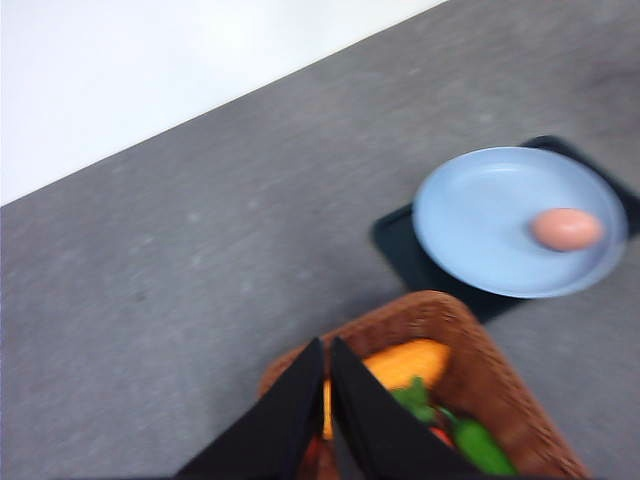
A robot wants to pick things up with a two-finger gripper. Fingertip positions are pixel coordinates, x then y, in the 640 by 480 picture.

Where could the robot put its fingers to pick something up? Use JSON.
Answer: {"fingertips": [[529, 221], [621, 239]]}

